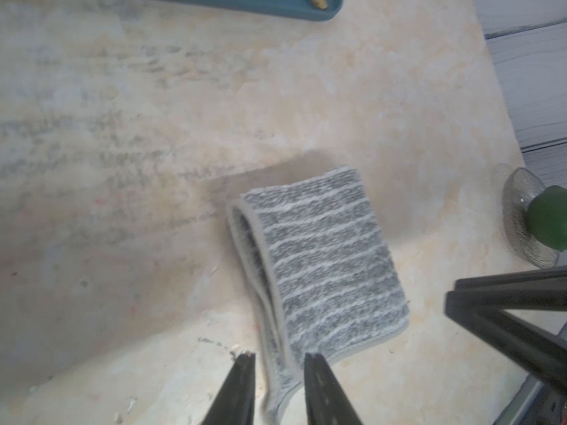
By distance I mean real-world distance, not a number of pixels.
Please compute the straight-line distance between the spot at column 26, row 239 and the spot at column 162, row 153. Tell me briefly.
About 3.4 in.

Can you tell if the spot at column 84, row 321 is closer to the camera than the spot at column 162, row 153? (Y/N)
Y

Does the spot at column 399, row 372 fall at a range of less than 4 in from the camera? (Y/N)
N

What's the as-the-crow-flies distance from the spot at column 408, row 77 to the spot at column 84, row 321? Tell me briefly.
Just about 15.6 in.

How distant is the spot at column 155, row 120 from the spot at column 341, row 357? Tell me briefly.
Straight line: 7.9 in.

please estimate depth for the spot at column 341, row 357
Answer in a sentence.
It's roughly 6.5 in from the lens.

